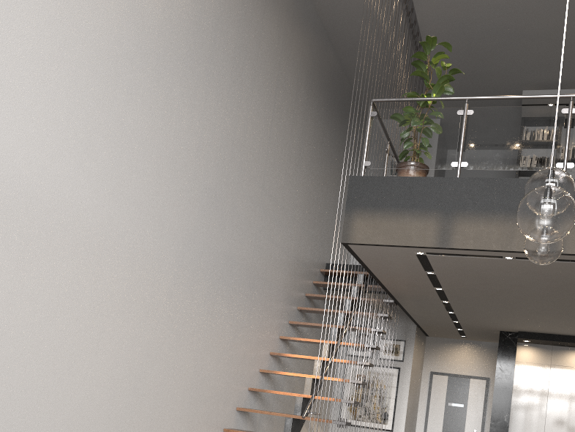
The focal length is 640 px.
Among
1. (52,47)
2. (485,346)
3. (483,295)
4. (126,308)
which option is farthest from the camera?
(485,346)

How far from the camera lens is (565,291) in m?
6.15

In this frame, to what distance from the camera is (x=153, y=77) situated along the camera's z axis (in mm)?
5027

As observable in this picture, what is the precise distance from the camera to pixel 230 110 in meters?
6.22

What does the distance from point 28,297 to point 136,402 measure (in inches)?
54.9

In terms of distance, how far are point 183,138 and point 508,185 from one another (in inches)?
104

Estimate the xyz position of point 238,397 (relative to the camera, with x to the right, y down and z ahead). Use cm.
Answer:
(-52, 186, 645)

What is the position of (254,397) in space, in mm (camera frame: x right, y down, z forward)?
(-375, 1977, 6843)

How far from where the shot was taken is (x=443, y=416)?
33.5 feet

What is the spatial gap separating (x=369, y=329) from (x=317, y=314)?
5.92 feet

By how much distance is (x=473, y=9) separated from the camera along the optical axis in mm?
7906

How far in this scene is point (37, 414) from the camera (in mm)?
3787

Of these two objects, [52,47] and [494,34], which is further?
[494,34]

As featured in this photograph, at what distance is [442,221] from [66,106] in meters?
2.95

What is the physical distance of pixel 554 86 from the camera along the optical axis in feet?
30.0

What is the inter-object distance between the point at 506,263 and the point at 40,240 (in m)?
3.70

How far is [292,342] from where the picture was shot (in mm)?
7955

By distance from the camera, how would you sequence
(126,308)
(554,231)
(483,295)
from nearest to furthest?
(554,231) → (126,308) → (483,295)

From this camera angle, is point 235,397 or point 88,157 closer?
point 88,157

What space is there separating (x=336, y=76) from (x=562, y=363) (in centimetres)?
517

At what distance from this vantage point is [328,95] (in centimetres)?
896

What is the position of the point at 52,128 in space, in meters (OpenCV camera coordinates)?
(-1.38, -0.50, 4.01)

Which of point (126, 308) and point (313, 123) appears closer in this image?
point (126, 308)
